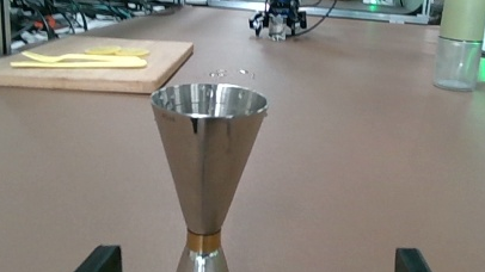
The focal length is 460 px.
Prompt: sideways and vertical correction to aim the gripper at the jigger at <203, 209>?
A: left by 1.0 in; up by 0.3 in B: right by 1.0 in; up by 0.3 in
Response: A

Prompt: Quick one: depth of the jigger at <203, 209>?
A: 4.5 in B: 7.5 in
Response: B

